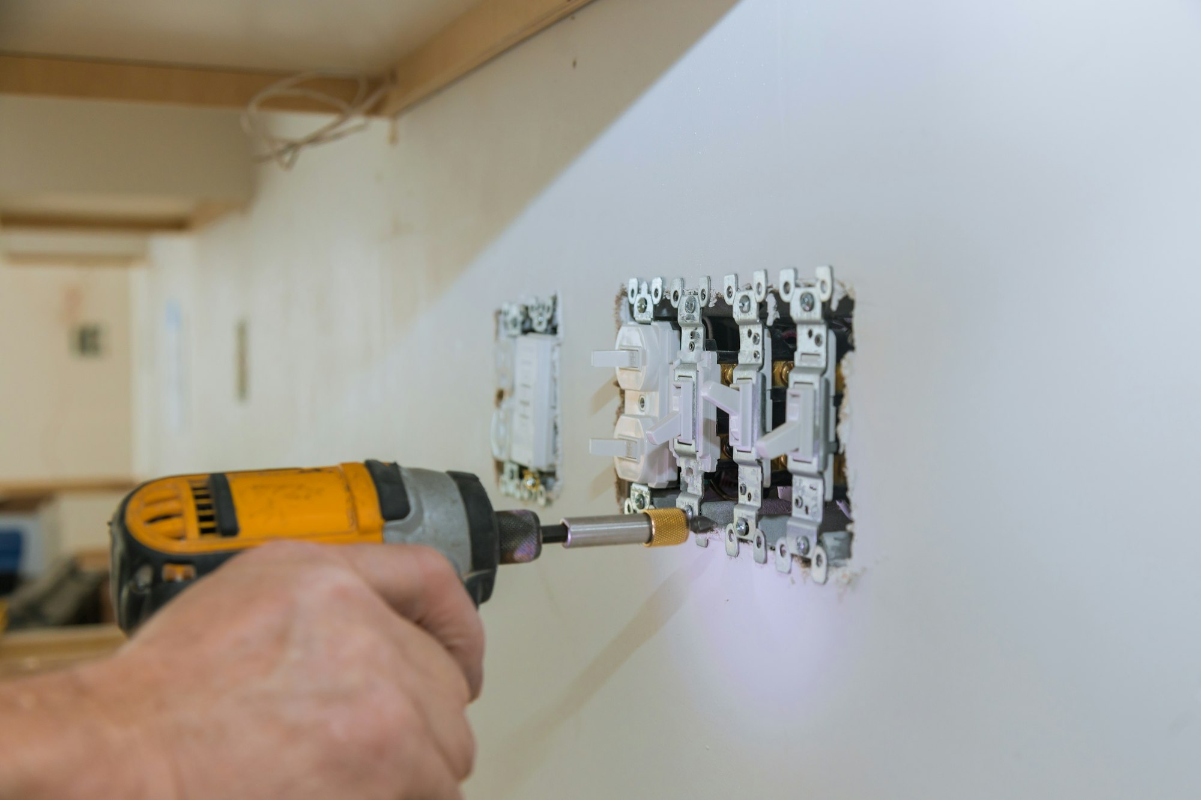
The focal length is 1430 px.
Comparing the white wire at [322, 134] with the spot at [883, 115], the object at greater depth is the white wire at [322, 134].
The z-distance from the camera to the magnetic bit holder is 69.1 cm.
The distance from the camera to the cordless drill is 62.6 cm.
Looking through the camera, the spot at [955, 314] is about 58.1 cm away.
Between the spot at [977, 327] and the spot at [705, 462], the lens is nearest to the spot at [977, 327].
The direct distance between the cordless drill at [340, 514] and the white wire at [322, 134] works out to 76.4 cm.
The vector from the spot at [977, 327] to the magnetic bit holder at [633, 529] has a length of 20.2 cm.
